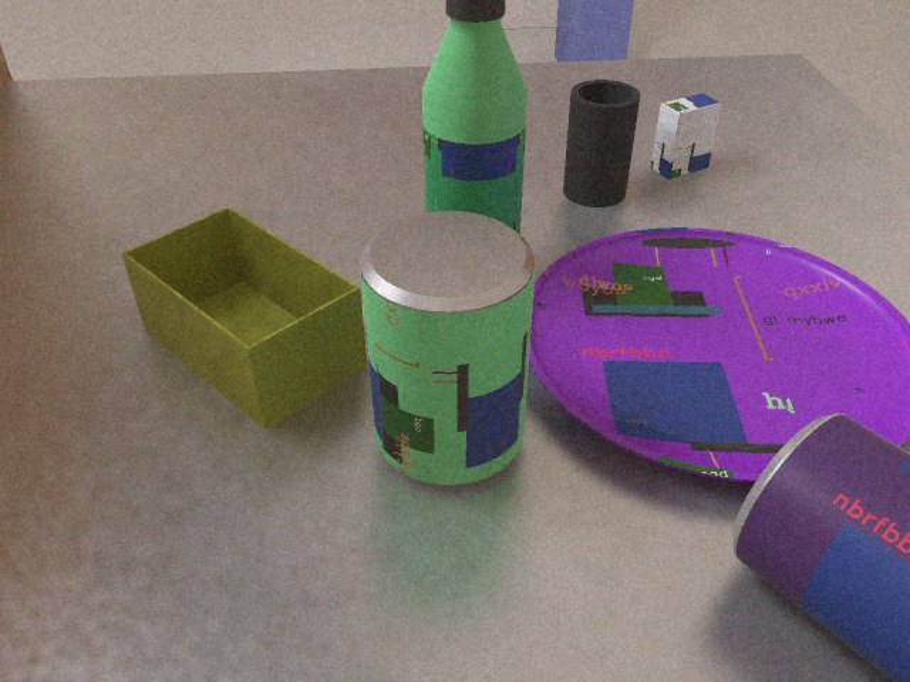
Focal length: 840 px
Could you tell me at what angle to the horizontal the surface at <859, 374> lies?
roughly 9°
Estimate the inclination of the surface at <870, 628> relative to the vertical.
roughly 4°
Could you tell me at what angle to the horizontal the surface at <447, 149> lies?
roughly 90°
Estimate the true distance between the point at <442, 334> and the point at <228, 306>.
roughly 8.5 inches
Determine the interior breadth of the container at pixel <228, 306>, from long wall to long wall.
roughly 2.6 inches
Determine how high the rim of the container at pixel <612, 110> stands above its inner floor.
roughly 2.9 inches
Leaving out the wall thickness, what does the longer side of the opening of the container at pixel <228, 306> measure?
roughly 4.5 inches
